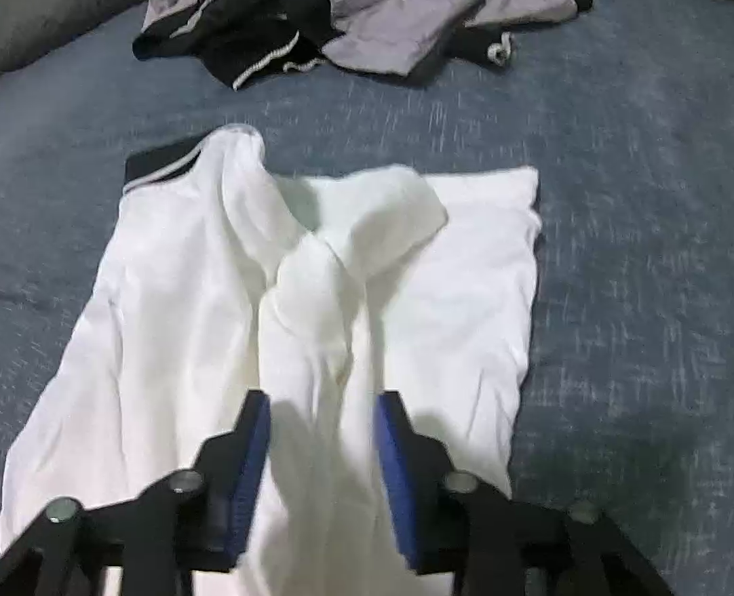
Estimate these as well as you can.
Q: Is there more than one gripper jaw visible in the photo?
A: Yes, two gripper jaws are visible.
Q: Is the long folded white cotton shirt @ (217, 307) in excess of 300 millimeters from the lens?
A: No.
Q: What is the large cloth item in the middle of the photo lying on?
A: A dark blue-grey fabric surface
Q: The spot at pixel (607, 436) is how far from the camera? Measure in mm. Number only.
A: 144
Q: Compared with the spot at pixel (392, 362), is the spot at pixel (306, 415) farther from the camera?
A: No.
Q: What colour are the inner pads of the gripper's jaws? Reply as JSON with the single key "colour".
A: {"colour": "blue"}
Q: Measured from the camera, is the spot at pixel (4, 298) farther than the spot at pixel (610, 430)?
A: Yes.
